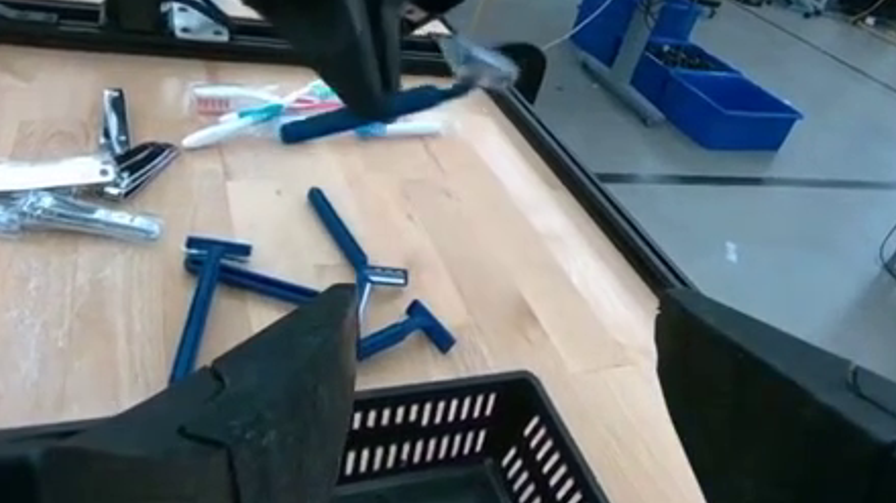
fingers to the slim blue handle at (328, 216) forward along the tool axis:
34 centimetres
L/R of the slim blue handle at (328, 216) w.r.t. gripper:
left
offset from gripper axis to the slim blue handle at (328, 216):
9 centimetres left / 12 centimetres down
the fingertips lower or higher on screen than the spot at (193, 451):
higher
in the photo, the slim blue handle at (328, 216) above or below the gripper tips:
above
